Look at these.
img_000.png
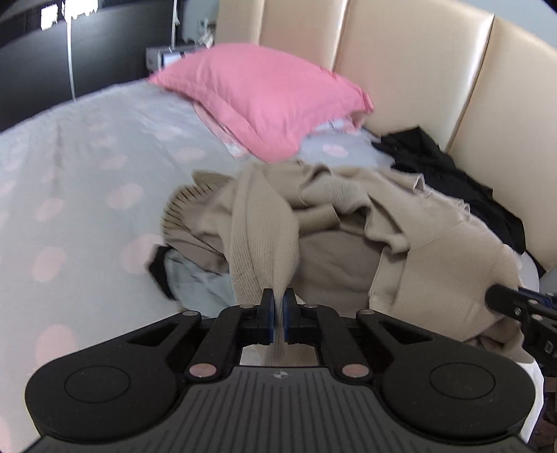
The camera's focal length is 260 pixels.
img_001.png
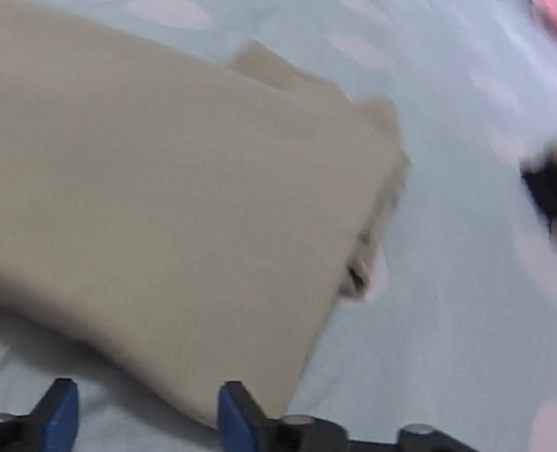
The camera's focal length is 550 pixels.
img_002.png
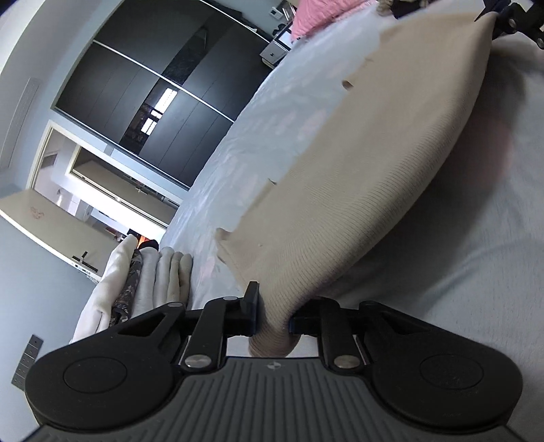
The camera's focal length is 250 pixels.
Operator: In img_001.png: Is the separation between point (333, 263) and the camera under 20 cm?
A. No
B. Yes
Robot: A
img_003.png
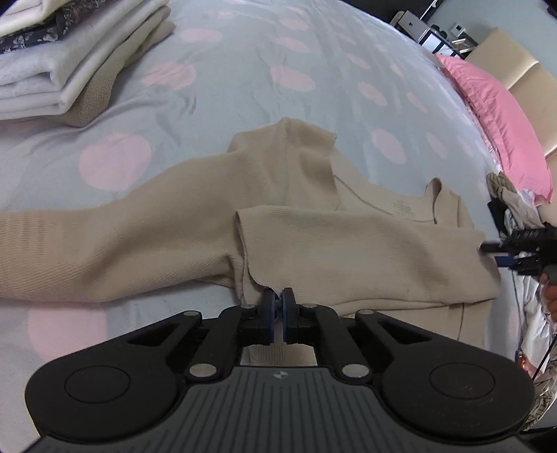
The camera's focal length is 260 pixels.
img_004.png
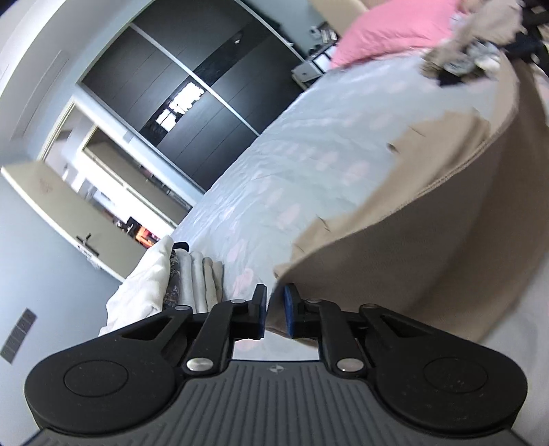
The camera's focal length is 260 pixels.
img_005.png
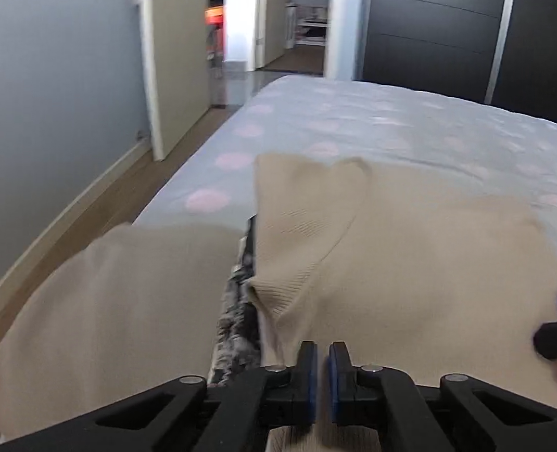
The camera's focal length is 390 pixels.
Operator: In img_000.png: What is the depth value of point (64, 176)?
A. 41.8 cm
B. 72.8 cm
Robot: A
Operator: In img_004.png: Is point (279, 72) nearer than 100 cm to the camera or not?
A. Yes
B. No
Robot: B
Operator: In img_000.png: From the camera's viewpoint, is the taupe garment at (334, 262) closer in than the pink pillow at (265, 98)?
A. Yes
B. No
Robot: A
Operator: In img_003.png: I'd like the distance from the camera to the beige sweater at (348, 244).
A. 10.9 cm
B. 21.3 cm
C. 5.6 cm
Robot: B
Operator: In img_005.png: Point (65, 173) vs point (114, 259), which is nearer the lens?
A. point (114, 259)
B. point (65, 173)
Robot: A
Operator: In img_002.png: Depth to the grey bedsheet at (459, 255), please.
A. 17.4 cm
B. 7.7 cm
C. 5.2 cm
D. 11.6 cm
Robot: D
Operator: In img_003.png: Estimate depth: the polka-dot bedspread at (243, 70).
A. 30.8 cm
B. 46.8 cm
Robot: A
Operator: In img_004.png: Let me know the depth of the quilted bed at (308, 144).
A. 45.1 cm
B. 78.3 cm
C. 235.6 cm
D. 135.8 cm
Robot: B
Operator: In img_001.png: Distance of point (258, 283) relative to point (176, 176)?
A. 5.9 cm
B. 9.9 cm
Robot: A
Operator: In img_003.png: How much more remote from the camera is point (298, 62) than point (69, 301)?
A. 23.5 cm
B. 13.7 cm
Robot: A
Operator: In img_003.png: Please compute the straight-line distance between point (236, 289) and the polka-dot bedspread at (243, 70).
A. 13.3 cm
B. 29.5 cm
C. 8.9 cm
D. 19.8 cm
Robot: B
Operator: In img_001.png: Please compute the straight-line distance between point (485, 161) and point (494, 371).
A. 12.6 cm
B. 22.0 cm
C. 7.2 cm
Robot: B
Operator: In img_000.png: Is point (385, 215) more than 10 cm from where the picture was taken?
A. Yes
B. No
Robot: A
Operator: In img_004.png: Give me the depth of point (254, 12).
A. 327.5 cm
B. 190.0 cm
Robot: B
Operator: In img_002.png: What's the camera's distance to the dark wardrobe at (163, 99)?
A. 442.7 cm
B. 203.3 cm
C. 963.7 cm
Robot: B
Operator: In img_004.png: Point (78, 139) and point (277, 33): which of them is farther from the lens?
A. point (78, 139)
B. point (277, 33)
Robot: A
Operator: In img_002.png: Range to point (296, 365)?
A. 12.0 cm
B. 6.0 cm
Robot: B
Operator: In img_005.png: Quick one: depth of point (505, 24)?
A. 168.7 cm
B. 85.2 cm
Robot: A
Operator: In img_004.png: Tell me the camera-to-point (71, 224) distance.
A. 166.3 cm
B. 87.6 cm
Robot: A
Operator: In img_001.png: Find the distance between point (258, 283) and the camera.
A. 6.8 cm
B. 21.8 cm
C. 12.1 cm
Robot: B
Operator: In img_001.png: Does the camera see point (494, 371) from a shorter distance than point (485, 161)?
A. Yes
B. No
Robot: A
